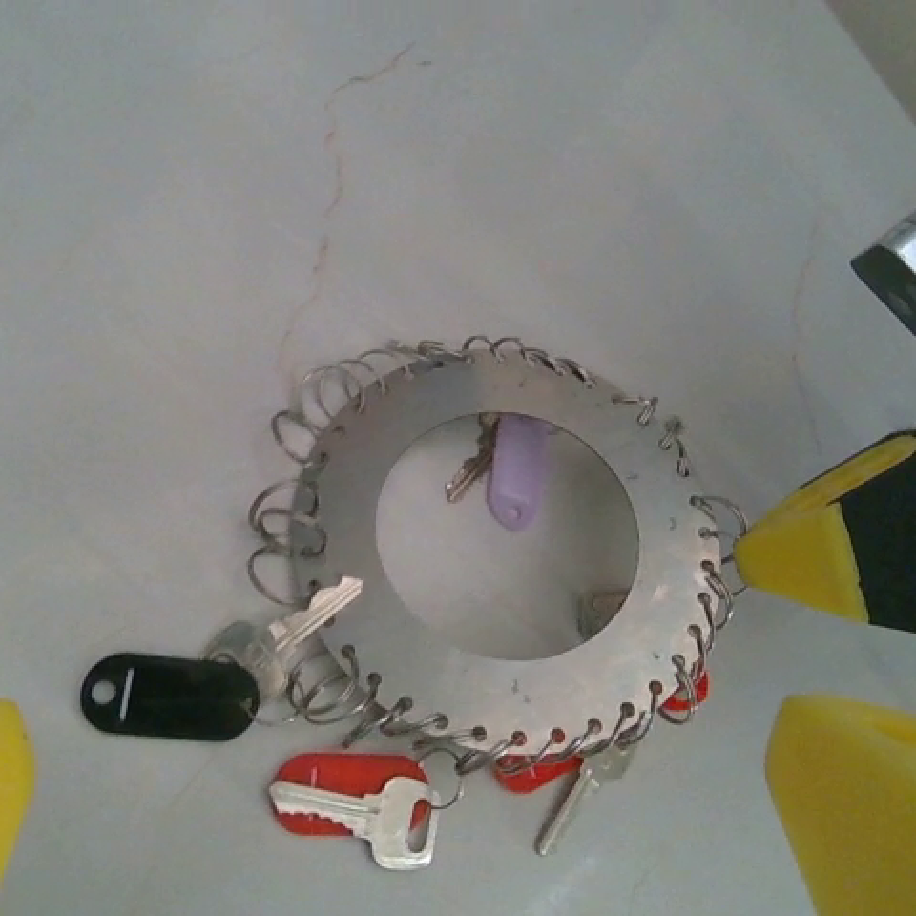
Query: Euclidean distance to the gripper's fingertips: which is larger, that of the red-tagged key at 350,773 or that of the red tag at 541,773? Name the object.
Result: red tag
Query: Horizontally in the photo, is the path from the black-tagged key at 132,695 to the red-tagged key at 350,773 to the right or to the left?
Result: right
